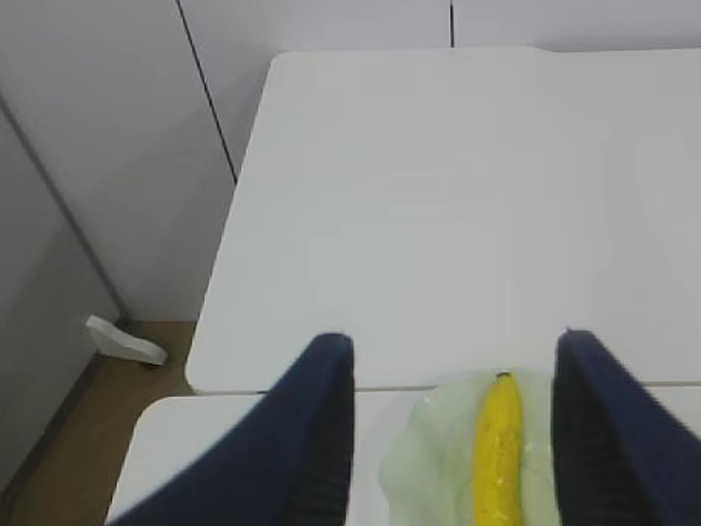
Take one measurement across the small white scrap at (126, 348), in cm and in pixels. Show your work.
Actual size: about 17.7 cm
Opposite edges: (83, 327), (161, 365)
Size in the image = sqrt((161 - 83)^2 + (365 - 327)^2) = 87 px
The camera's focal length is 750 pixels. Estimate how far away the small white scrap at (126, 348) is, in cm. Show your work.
Depth = focal length * actual size / size in the image = 750 * 17.7 / 87 = 152.6 cm
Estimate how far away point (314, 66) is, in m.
1.145
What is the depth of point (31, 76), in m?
1.227
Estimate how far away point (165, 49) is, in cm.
117.8
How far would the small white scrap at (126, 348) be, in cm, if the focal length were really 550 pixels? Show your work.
Depth = focal length * actual size / size in the image = 550 * 17.7 / 87 = 111.9 cm
